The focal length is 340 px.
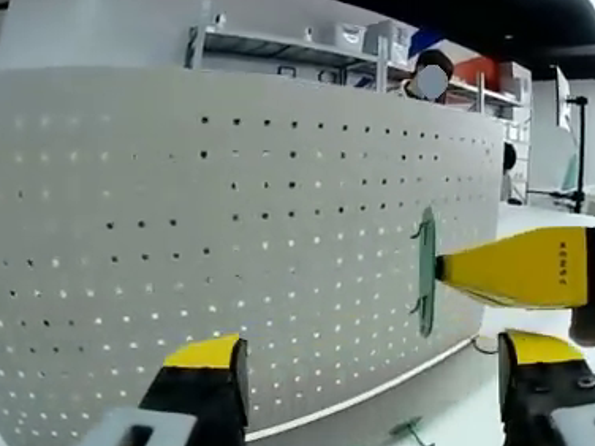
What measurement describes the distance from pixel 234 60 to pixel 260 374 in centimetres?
271.2

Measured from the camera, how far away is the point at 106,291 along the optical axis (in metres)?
0.234

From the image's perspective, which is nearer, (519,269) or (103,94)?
(519,269)

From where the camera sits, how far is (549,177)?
4097 mm

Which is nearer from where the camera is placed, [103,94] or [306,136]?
[103,94]

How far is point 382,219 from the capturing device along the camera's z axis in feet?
1.119

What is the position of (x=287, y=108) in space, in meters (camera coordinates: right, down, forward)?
(-0.011, -0.094, 0.269)

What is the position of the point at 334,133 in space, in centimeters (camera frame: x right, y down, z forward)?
(3.2, -8.0, 29.3)

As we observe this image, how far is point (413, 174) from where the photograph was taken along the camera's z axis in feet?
1.143

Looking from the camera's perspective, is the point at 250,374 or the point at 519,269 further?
the point at 250,374

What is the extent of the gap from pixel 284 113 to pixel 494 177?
1.123 ft

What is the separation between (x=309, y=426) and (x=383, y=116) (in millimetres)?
361

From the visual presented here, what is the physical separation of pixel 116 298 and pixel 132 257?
39mm

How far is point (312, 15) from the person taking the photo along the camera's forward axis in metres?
2.733

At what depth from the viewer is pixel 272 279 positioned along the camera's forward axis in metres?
0.299

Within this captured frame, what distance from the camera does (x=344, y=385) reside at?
1.216 ft

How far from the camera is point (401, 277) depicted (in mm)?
374

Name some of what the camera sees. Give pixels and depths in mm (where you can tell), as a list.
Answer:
- white perforated mounting plate (176,241): 253 mm
- green hook (424,271)
